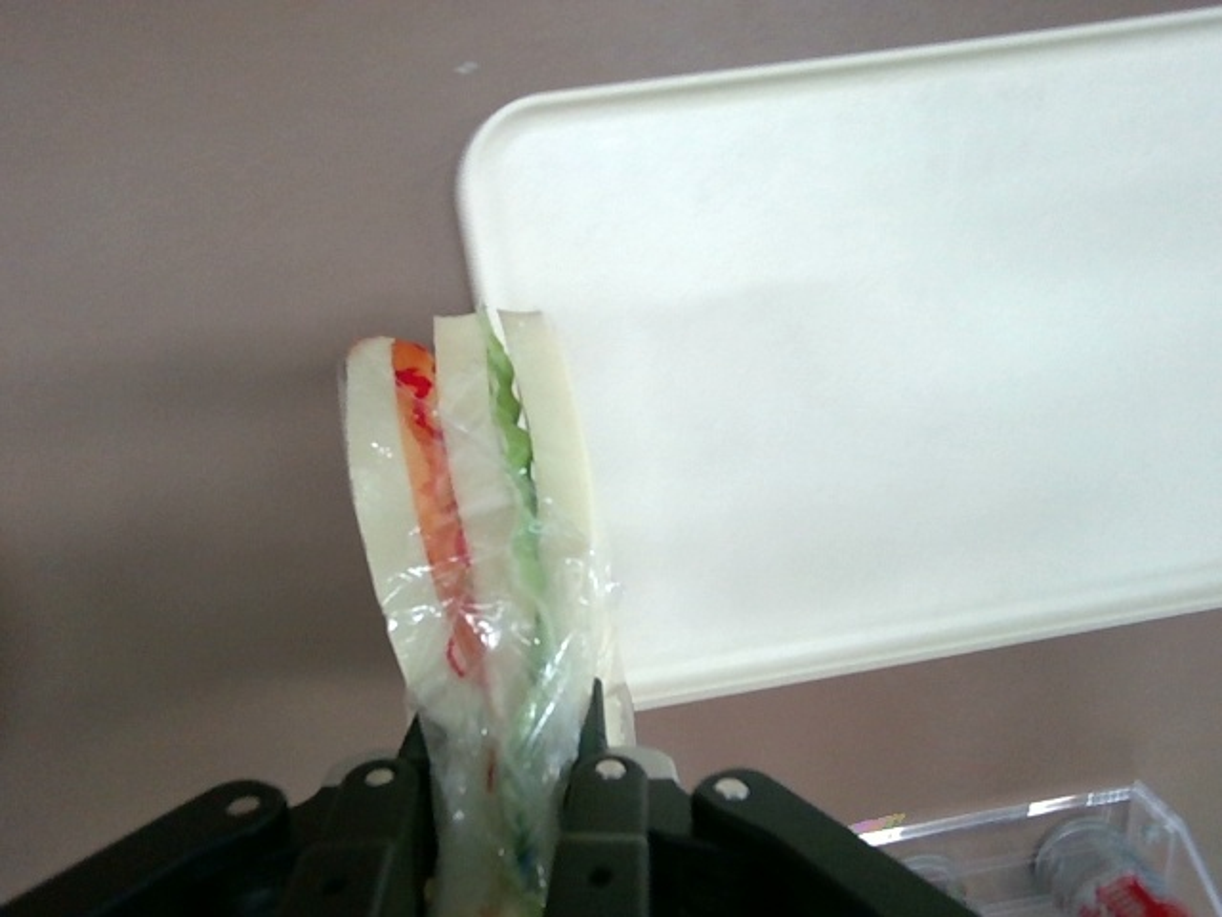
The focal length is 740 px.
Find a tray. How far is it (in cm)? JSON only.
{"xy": [919, 346], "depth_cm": 32.2}
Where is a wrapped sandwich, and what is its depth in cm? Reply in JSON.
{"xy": [466, 516], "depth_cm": 12.7}
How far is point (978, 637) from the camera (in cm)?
37.4
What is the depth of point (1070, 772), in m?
0.412
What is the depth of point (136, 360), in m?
0.293
